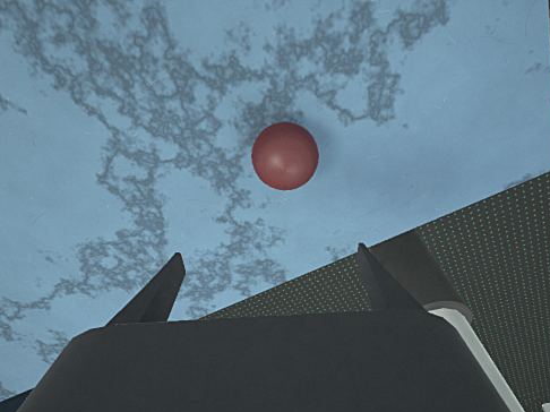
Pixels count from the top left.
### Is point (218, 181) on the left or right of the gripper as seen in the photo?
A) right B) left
B) left

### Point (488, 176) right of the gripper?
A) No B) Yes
B) Yes

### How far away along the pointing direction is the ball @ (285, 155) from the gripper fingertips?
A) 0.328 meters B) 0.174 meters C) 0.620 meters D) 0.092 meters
D) 0.092 meters

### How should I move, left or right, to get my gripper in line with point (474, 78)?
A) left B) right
B) right

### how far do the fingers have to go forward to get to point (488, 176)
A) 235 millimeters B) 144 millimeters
B) 144 millimeters

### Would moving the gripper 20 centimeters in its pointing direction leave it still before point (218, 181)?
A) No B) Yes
A) No

